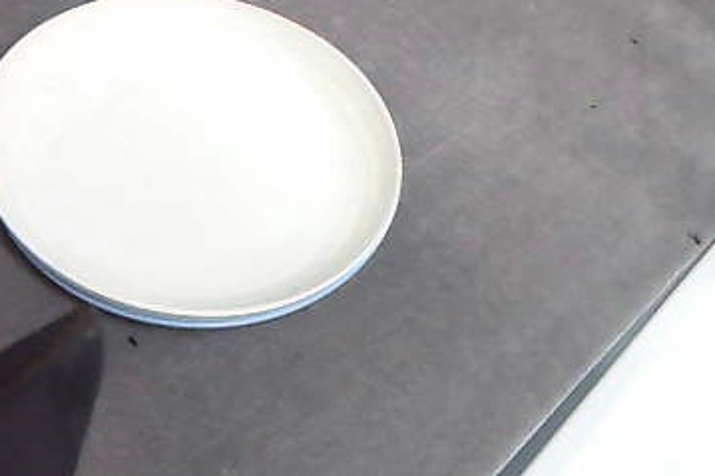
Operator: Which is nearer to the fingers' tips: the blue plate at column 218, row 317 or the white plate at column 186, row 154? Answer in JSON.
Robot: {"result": "blue plate"}
